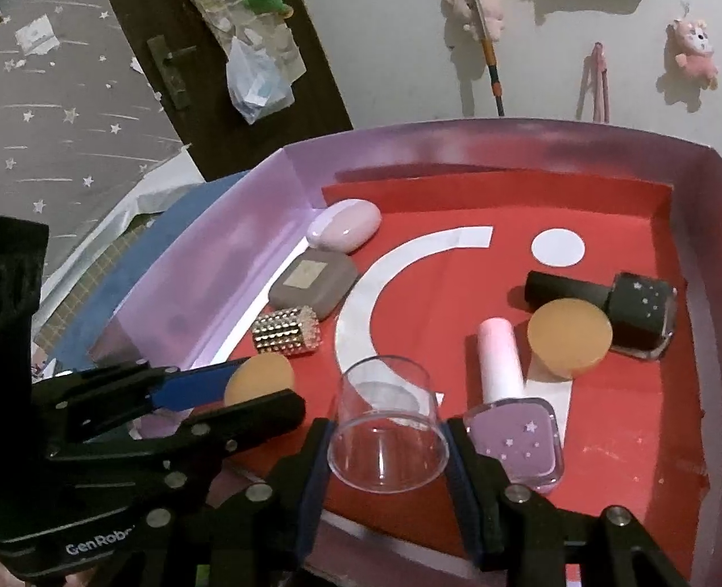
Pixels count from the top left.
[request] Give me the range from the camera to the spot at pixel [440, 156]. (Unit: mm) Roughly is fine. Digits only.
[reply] 220
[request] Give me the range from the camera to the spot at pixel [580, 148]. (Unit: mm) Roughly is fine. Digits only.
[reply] 165
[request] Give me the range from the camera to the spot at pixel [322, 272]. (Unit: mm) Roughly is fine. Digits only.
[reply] 210
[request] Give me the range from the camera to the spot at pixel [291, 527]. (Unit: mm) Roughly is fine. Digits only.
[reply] 65
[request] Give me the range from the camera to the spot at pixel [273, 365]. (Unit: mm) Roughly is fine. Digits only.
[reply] 159
